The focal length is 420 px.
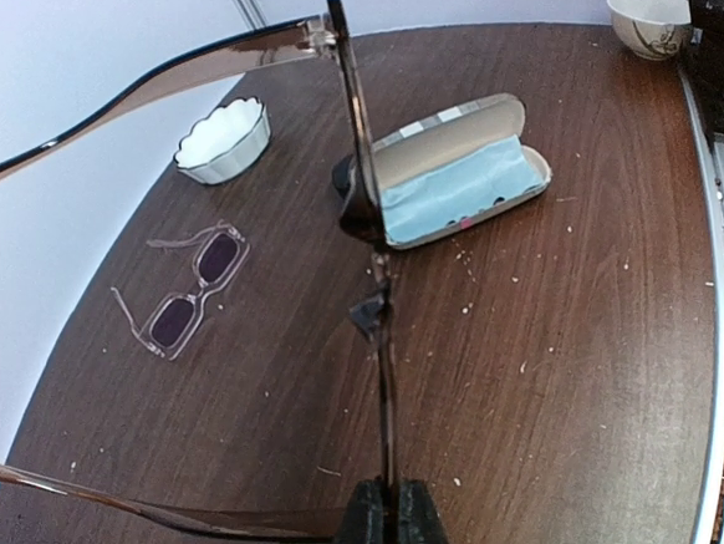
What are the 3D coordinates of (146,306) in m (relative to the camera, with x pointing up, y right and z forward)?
(-0.038, -0.247, 0.435)

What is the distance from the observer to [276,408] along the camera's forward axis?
12.07 inches

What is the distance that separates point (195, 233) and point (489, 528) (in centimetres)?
42.8

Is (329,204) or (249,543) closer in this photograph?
(249,543)

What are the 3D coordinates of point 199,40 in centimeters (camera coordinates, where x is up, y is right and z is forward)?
(41.9, -29.9, 64.6)

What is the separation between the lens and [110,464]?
0.332 metres

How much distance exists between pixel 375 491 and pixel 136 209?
0.648m

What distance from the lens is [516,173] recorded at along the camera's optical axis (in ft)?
1.104

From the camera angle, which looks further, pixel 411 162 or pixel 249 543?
pixel 411 162

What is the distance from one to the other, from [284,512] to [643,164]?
16.07 inches

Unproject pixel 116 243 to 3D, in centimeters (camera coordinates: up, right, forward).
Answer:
(4.3, -36.1, 54.4)

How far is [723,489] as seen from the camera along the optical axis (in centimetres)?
16.3

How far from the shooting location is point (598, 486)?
0.198 meters

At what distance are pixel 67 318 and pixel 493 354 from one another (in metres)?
0.581

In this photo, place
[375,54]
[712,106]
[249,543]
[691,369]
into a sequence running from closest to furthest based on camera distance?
[691,369] → [249,543] → [712,106] → [375,54]

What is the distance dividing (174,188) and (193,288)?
214 mm

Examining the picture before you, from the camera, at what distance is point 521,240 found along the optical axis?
31.1 centimetres

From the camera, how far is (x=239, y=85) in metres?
0.691

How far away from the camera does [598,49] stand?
0.419m

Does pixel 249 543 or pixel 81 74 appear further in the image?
pixel 81 74

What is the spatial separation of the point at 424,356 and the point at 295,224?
19.8 cm

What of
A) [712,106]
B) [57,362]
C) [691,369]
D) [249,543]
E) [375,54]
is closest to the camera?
[691,369]

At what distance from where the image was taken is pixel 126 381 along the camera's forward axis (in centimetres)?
38.3
